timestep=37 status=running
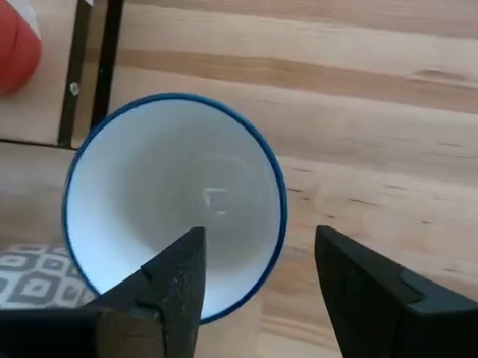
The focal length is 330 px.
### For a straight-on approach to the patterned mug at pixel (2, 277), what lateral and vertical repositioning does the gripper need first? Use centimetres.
Left: 12.1 cm and down: 4.2 cm.

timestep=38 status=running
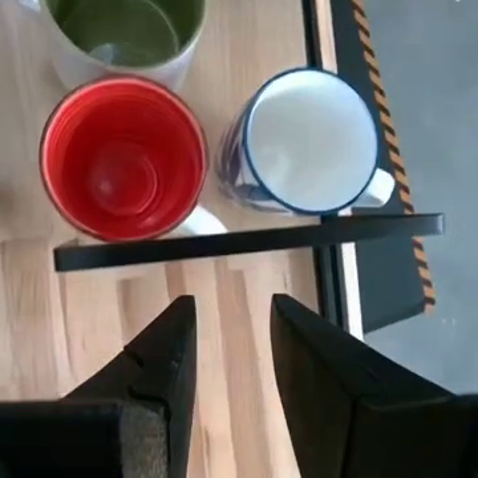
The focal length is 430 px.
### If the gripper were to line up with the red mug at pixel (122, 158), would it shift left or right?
Left.

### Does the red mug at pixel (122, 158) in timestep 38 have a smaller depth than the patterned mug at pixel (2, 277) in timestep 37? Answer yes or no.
No.

